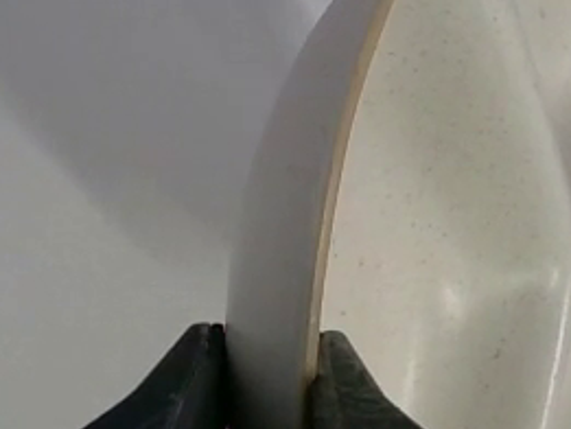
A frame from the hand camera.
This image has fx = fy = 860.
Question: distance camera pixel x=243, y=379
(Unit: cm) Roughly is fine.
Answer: about 11cm

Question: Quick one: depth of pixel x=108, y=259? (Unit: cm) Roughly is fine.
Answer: about 28cm

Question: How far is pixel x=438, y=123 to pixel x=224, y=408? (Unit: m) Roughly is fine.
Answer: about 0.10m

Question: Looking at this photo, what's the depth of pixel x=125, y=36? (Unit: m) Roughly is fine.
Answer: about 0.29m

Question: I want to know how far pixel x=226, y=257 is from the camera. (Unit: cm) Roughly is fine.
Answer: about 31cm

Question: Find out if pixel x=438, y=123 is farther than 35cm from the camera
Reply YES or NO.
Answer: NO

